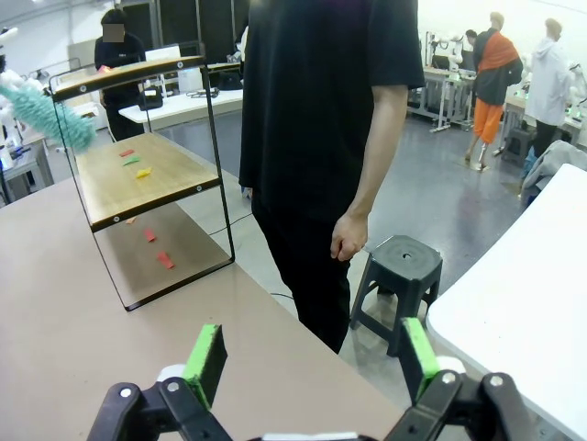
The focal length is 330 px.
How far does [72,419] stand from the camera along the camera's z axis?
306mm

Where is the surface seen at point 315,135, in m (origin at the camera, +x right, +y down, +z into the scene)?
(0.043, -0.186, 0.640)

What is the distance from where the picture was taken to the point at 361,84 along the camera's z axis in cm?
57.7

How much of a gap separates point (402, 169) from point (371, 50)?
2.725 metres

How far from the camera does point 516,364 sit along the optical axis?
0.356 m

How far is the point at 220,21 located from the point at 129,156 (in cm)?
707.1

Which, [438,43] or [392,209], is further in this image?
[438,43]

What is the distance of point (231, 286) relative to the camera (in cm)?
52.9

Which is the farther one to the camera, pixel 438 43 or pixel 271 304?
pixel 438 43

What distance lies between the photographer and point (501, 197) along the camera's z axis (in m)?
2.579

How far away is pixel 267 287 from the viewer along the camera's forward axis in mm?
1751

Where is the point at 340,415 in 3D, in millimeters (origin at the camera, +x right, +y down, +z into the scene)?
(54, 214, 336)

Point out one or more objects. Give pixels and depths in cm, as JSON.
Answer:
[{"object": "shelf", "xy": [138, 174], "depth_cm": 52.8}, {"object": "black stool", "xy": [399, 266], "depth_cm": 122.5}]

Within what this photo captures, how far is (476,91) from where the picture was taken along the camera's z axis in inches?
110.82

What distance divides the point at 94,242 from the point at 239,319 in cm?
42.2

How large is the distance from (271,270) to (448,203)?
1591mm

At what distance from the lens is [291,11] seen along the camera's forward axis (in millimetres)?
532

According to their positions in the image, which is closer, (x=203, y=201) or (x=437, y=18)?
(x=203, y=201)
